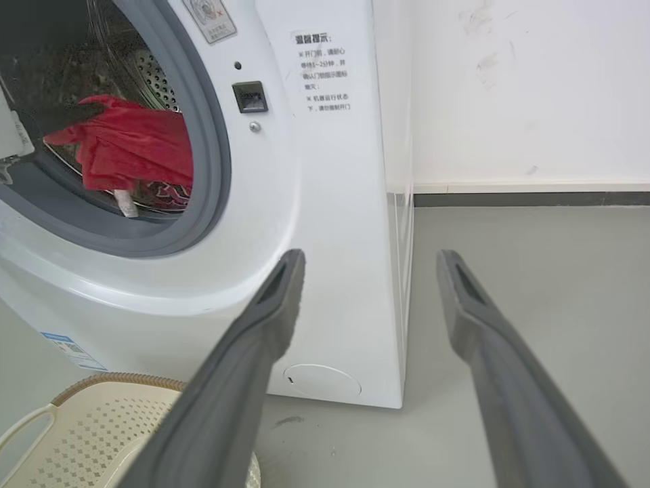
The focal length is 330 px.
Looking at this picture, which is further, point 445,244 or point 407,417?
point 445,244

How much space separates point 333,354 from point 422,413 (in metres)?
0.204

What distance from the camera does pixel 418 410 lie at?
51.7 centimetres

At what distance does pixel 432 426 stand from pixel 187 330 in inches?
15.14

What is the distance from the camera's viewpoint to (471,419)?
1.589ft

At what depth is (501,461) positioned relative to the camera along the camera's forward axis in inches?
2.41

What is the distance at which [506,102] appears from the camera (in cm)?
70.9

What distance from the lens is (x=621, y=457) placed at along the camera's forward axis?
39.4cm

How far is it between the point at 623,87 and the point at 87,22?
104.3 centimetres

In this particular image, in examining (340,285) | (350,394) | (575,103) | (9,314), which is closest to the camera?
(340,285)

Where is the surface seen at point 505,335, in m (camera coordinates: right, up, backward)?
(0.042, -0.021, -0.073)

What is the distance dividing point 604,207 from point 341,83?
0.906m

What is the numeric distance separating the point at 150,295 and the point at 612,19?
0.935m

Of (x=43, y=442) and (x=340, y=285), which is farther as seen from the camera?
(x=43, y=442)

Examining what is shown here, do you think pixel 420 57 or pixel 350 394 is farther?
pixel 420 57

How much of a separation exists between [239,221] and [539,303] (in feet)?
1.933

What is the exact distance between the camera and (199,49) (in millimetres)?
247

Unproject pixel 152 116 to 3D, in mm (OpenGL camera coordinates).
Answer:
(-193, 143, -393)

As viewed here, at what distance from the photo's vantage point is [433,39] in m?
0.683

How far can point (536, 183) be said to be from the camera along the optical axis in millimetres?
793

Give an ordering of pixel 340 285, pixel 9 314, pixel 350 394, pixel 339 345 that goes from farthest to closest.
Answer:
pixel 9 314, pixel 350 394, pixel 339 345, pixel 340 285

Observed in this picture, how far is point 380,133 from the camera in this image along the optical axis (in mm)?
234

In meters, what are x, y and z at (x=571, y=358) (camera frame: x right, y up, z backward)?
(0.416, -0.195, -0.513)
